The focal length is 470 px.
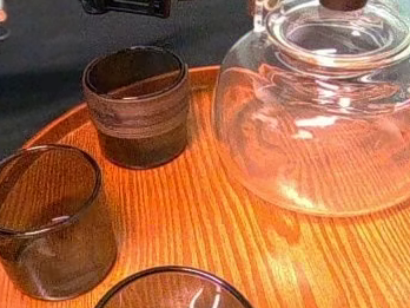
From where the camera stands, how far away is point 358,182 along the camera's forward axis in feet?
0.842

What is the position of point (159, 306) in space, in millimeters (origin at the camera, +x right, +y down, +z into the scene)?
(-19, 64, 188)

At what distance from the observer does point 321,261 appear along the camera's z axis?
260mm

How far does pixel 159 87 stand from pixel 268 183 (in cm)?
12.1

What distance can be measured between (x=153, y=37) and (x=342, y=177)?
0.298m

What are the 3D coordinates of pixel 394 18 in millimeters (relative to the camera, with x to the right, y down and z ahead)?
(99, -70, 266)

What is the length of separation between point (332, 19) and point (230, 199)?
11.8 cm

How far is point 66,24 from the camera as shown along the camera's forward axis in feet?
1.735

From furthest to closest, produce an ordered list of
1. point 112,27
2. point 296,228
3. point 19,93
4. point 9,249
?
1. point 112,27
2. point 19,93
3. point 296,228
4. point 9,249

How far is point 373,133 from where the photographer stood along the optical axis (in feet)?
0.812

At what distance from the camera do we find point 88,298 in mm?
243

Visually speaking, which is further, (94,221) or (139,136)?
(139,136)

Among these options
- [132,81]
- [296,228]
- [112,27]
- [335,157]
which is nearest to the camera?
[335,157]

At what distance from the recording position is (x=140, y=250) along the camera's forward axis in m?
0.269

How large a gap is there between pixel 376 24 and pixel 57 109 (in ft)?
0.843

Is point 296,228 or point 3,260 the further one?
point 296,228

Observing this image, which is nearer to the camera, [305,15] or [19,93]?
[305,15]

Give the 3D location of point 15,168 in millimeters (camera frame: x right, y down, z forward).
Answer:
(-105, 8, 249)

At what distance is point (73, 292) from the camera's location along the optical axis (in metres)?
0.239

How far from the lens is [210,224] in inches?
11.17

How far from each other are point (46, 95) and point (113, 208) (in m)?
0.169

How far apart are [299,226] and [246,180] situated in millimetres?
42

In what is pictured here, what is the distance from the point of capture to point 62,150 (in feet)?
0.822
